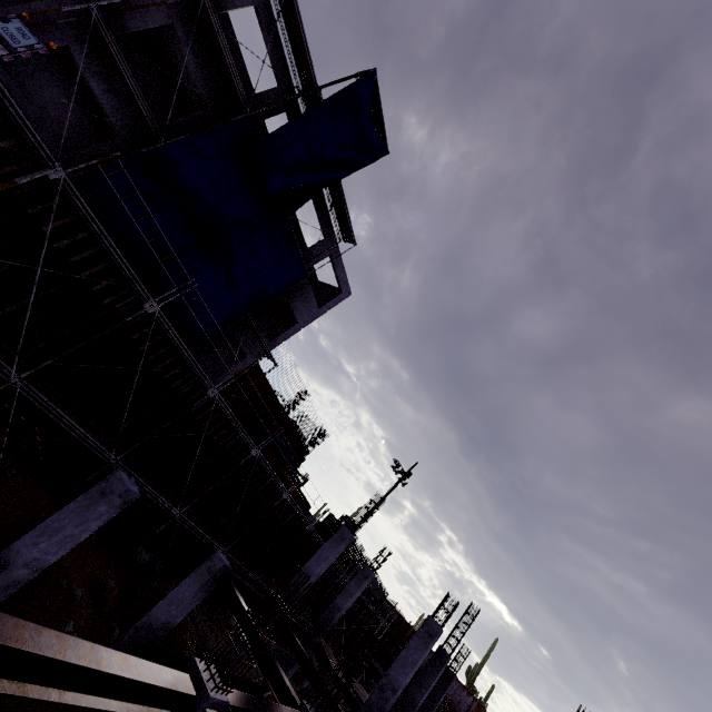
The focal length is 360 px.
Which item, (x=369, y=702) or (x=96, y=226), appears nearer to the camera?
(x=96, y=226)

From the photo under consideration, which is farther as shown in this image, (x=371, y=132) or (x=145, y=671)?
(x=371, y=132)

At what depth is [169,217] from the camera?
1486 centimetres

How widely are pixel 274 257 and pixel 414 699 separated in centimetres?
2134

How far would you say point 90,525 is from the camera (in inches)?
317

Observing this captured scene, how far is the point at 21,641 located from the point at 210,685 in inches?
123

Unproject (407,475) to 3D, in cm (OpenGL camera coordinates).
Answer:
(488, -1127, -3356)

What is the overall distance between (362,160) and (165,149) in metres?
10.2

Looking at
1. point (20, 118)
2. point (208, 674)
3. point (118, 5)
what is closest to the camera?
point (208, 674)

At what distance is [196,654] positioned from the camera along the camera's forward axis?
15.1 metres

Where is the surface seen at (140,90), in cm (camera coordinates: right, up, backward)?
(-857, 1056, -1417)

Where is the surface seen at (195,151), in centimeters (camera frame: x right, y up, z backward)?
(-660, 839, -1462)

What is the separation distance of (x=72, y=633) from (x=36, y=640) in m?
9.56

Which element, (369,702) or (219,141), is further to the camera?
(219,141)

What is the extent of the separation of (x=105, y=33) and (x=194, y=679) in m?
18.1

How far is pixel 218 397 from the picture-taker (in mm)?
15422

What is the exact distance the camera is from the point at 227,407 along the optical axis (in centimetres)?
1441

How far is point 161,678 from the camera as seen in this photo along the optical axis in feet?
15.0

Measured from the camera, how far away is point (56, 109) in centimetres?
1557

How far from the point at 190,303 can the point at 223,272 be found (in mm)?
2117

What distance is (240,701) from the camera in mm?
6043

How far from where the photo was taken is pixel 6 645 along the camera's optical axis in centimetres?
300

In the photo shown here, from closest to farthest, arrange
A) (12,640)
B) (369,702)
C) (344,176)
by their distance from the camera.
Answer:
(12,640) < (369,702) < (344,176)
